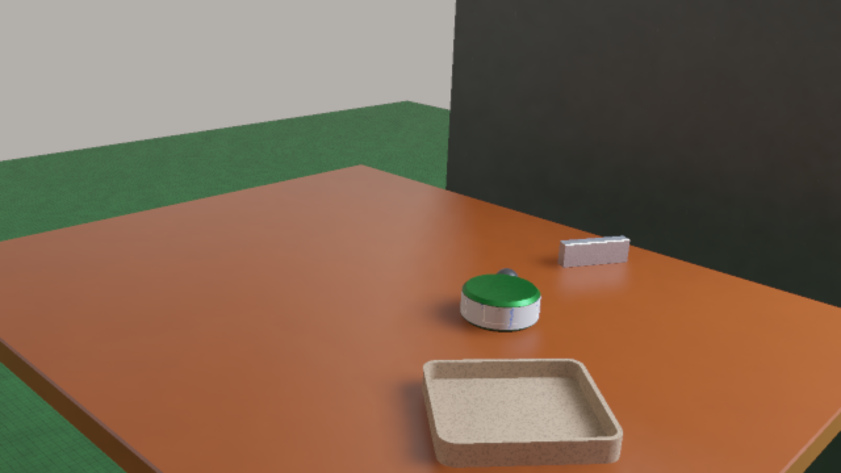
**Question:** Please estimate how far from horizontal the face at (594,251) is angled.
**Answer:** 90°

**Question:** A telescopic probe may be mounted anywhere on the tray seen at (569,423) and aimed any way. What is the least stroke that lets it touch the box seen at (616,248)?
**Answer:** 11.4 inches

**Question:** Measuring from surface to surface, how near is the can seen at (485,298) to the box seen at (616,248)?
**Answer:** 5.4 inches

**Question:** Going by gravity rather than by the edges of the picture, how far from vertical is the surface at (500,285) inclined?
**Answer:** 90°

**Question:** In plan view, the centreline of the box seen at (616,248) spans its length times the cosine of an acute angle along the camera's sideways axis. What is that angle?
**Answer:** 18°

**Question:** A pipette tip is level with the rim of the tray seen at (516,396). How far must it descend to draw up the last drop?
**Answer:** 0.7 inches

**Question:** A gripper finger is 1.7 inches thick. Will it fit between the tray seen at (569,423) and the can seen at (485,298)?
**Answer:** yep

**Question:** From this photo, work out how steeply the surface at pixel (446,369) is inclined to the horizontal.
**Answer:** 90°

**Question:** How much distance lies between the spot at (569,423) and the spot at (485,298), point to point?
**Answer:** 7.7 inches

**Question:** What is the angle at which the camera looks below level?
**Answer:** 20°

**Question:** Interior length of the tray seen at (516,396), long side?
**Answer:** 5.5 inches

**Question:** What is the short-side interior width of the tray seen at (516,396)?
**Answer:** 5.0 inches

